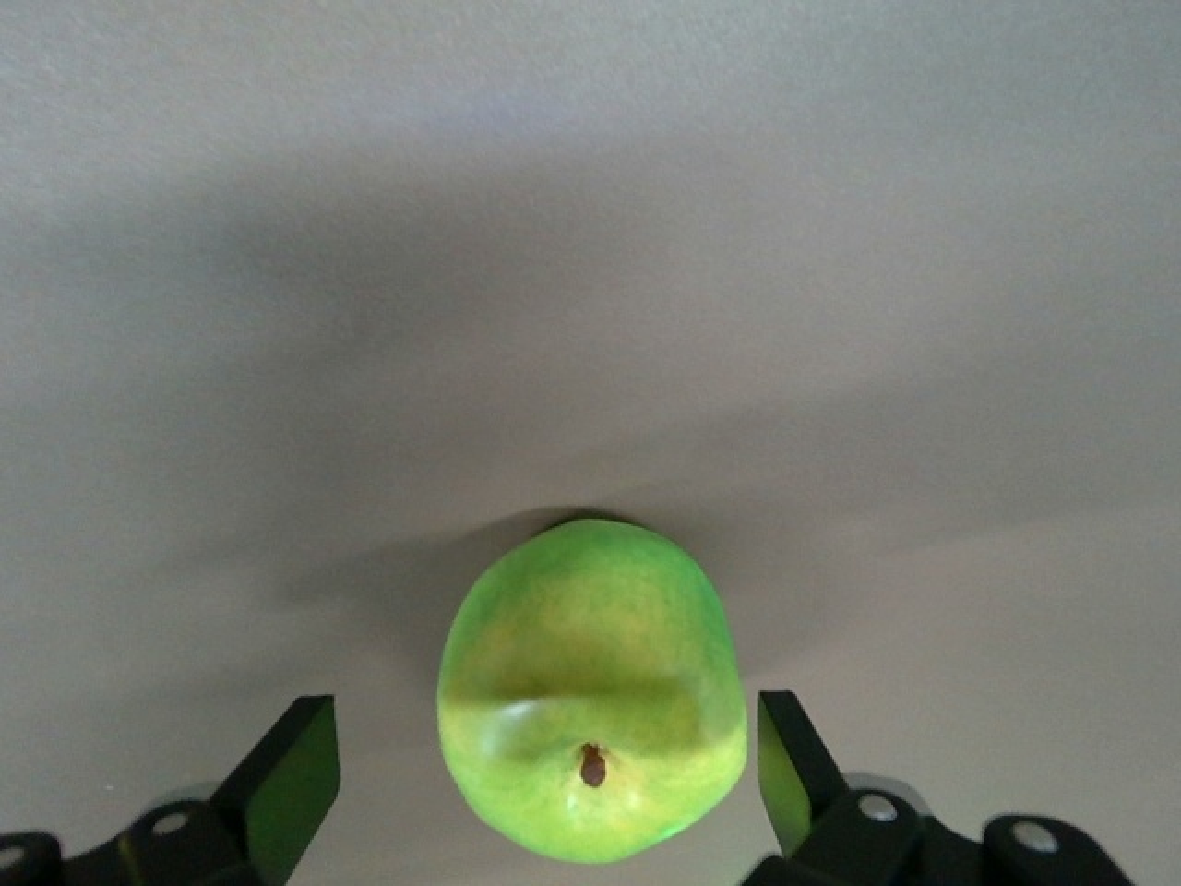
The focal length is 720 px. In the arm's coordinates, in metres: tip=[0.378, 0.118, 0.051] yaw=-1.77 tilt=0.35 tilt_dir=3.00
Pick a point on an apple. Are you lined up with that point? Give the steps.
Apple: at (591, 709)
Spot straight below the gripper: (547, 705)
Gap right in the image ≈ 0.010 m
Gap up in the image ≈ 0.006 m
Image right, in the arm's axes = (cos(yaw), sin(yaw)) = (cos(-1.77), sin(-1.77)) = (-0.198, -0.980)
Image up, in the arm's axes = (-sin(yaw), cos(yaw)) = (0.980, -0.198)
Move = gap right × image right + gap up × image up = 0.010 × (-0.198, -0.980) + 0.006 × (0.980, -0.198) = (0.004, -0.011) m
Goal = tip + move = (0.378, 0.118) + (0.004, -0.011) = (0.382, 0.107) m
Length of the move = √(0.004² + (-0.011)²) = 0.012 m
Lined up (within 0.02 m)? 0.012 < 0.02, so yes
